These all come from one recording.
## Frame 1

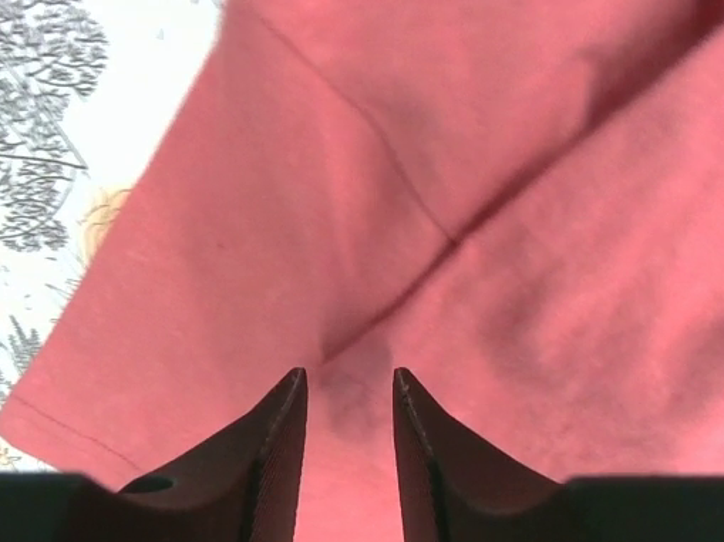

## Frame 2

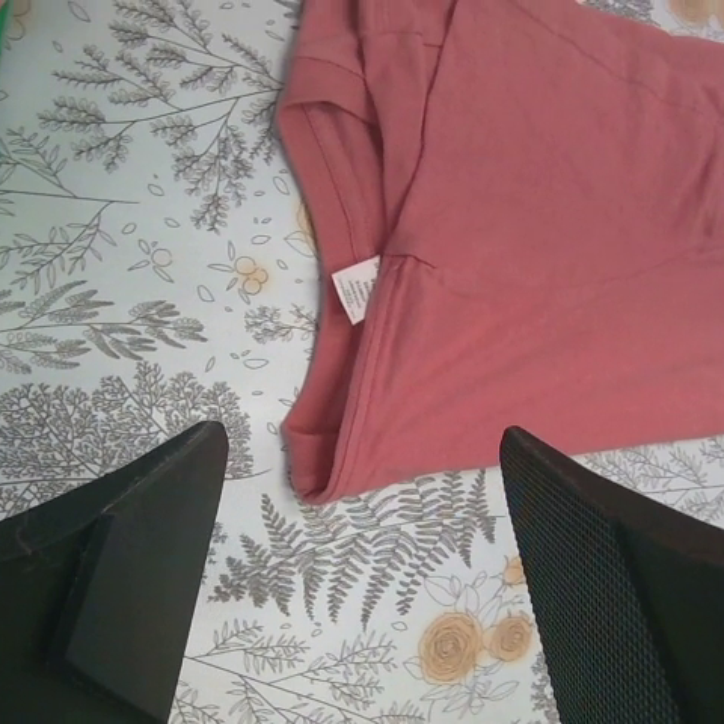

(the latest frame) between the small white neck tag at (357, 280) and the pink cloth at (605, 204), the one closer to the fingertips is the small white neck tag.
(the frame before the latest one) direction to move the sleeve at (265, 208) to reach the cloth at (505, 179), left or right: right
